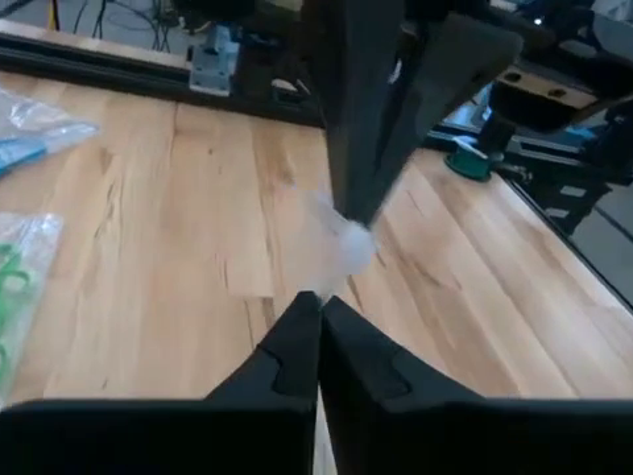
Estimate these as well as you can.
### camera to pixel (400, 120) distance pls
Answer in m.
0.147 m

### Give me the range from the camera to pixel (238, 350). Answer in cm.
26.6 cm

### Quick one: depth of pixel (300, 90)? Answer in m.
0.598 m

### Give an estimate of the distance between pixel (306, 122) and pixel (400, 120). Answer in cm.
44.2 cm

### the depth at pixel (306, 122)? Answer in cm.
57.2 cm

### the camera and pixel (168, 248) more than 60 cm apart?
no

